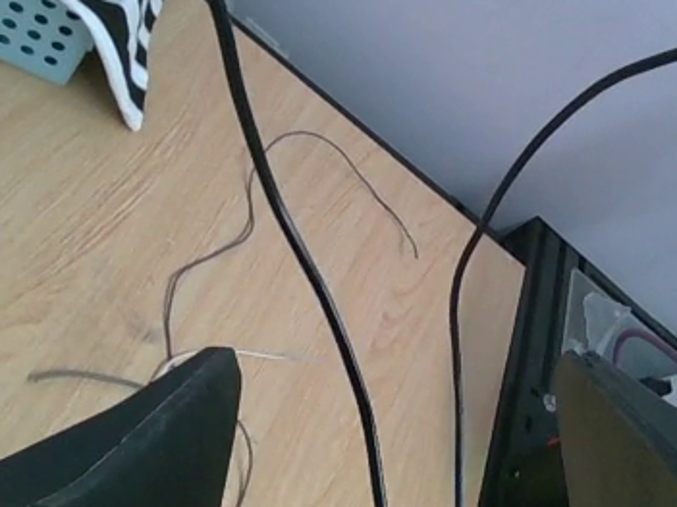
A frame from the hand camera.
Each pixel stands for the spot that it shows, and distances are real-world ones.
A straight line from the point at (x=126, y=24) to the point at (x=243, y=309) would be 7.7 inches long.
A straight line from the point at (x=406, y=455) to the point at (x=521, y=334) would be 7.7 inches long.
A straight line from the point at (x=392, y=426) to the point at (x=243, y=137) would be 9.9 inches long.
Along the camera's viewing axis, the point at (x=392, y=426) is 21.3 inches out.
